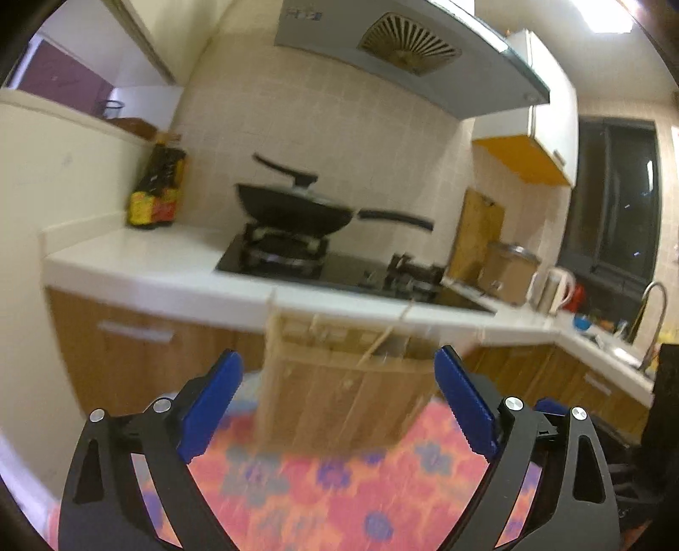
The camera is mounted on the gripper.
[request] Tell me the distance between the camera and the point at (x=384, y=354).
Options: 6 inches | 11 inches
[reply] 11 inches
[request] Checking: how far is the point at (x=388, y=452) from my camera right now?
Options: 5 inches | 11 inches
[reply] 11 inches
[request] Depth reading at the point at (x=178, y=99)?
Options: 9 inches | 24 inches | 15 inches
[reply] 24 inches
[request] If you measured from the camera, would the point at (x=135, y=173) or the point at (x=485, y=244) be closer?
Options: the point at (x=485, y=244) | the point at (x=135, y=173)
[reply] the point at (x=135, y=173)
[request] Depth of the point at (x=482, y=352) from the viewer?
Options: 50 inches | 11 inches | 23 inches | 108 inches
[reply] 23 inches
